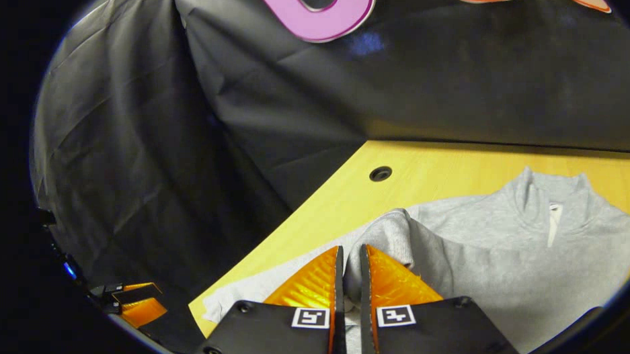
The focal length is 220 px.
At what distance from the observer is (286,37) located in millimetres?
409

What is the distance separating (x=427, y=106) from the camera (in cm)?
37.3

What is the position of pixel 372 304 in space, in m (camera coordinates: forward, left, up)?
(0.074, -0.021, -0.062)

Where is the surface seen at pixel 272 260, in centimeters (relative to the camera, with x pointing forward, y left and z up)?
(40.2, 9.1, -19.2)

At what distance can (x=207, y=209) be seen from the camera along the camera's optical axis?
68.4 cm

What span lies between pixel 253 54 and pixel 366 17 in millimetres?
330

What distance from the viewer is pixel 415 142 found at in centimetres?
49.4

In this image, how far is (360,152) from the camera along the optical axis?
1.848ft

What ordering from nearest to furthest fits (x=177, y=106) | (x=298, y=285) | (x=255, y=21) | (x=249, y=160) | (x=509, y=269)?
(x=298, y=285), (x=509, y=269), (x=255, y=21), (x=177, y=106), (x=249, y=160)

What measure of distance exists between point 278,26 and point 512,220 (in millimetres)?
628

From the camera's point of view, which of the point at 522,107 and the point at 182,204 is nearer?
the point at 522,107

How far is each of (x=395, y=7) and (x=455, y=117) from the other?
0.909 ft

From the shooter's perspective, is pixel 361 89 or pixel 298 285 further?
pixel 361 89

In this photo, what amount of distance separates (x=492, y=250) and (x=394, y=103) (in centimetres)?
37.8

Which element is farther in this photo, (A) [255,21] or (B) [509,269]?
(A) [255,21]

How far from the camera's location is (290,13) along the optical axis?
348 mm

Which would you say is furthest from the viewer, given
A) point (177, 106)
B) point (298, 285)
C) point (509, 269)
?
point (177, 106)

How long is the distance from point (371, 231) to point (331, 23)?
434 mm

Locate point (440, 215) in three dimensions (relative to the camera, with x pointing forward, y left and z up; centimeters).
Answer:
(28.1, -18.4, -7.1)

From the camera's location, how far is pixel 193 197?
0.658 meters

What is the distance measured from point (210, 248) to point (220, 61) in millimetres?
713

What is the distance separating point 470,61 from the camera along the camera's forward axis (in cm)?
24.3

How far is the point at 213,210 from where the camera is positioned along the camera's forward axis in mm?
700
